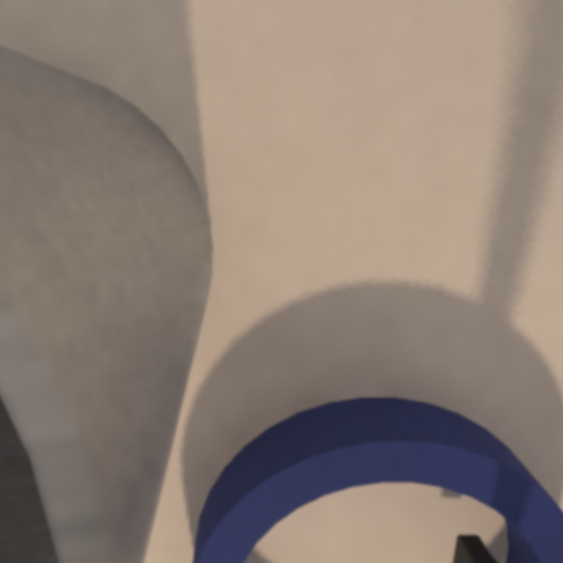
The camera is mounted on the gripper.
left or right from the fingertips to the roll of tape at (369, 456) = right
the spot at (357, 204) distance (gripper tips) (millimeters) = 88
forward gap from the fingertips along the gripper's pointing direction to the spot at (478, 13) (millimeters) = 13
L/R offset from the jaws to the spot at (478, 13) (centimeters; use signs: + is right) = +4.4
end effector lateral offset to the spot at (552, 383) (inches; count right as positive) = +2.9
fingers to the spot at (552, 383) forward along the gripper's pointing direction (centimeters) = 1.2
